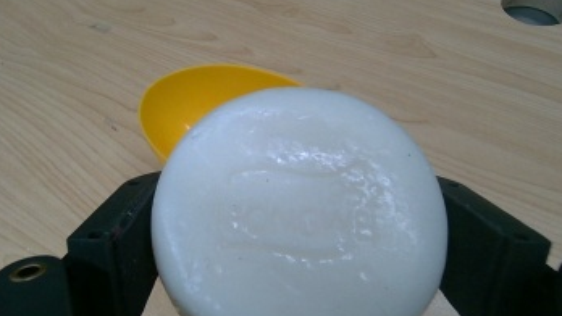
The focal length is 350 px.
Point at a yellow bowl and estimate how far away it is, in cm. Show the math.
Pixel: (201, 102)
Edge pixels: (143, 131), (253, 67)
Span in the image = sqrt((253 - 143)**2 + (131 - 67)**2) = 127 px
Actual span ~ 7.0 cm
Distance from the camera = focal length * actual span / span in the image = 350 * 7.0 / 127 = 19.3 cm
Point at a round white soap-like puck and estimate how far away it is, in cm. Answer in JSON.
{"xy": [299, 226], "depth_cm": 6.9}
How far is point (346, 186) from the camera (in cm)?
7.1
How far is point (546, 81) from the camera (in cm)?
23.7
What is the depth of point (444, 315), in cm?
17.3
